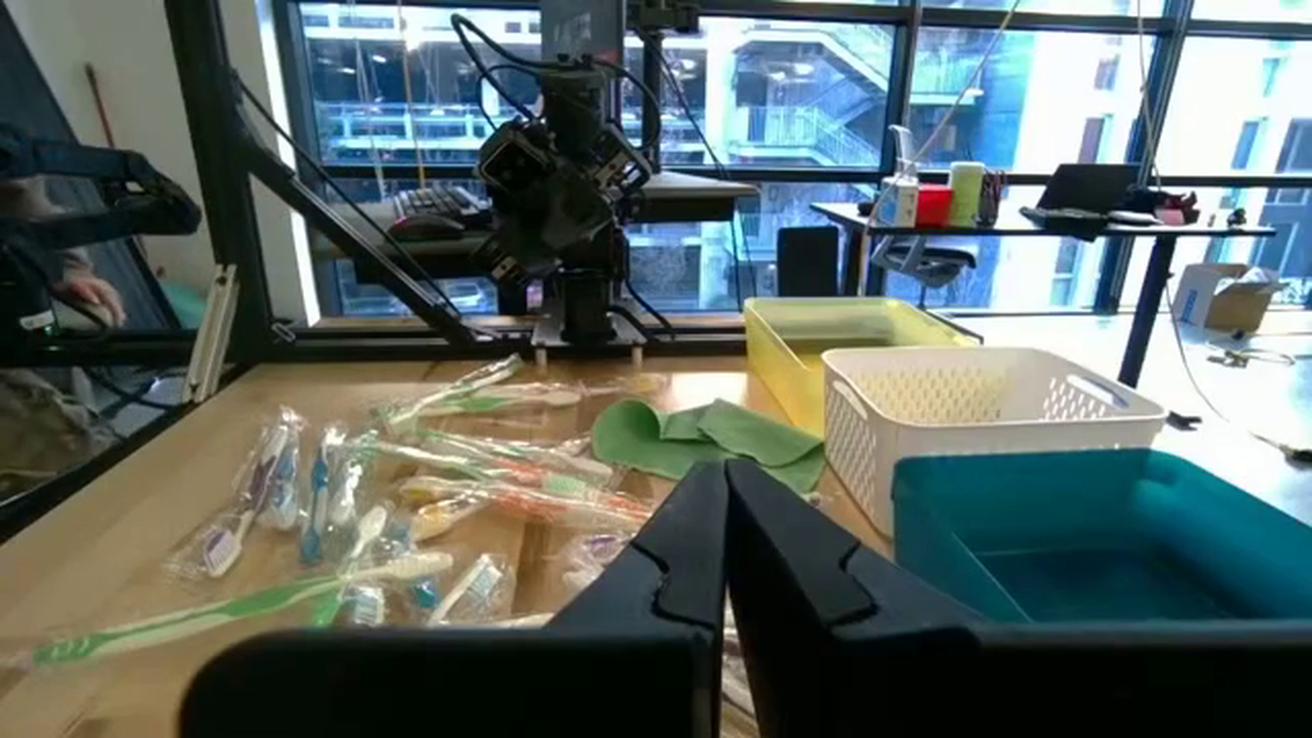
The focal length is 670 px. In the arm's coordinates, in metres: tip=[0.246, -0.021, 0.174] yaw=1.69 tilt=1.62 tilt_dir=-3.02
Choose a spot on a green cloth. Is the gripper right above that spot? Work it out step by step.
Green cloth: at (652, 441)
Going straight down, the gripper lands: below the image
Error right in the image ≈ -0.025 m
Error up in the image ≈ 0.401 m
Image right, in the arm's axes = (cos(yaw), sin(yaw)) = (cos(1.69), sin(1.69)) = (-0.119, 0.993)
Image up, in the arm's axes = (-sin(yaw), cos(yaw)) = (-0.993, -0.119)
Move = error right × image right + error up × image up = -0.025 × (-0.119, 0.993) + 0.401 × (-0.993, -0.119) = (-0.395, -0.073) m
Target = tip + move = (0.246, -0.021) + (-0.395, -0.073) = (-0.149, -0.094) m
Distance to move = √((-0.395)² + (-0.073)²) = 0.402 m
Lined up (within 0.02 m)? 0.402 ≥ 0.02, so no
